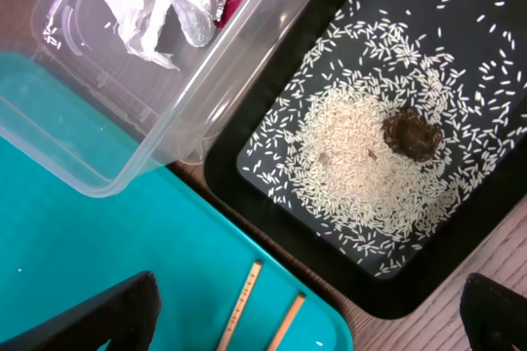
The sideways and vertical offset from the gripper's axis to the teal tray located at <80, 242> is 21.7 centimeters left and 11.1 centimeters down.
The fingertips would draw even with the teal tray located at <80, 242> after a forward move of 17.0 centimeters.
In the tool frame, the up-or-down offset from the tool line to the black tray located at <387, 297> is 12.9 centimeters down.
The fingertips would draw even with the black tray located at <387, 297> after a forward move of 12.3 centimeters.
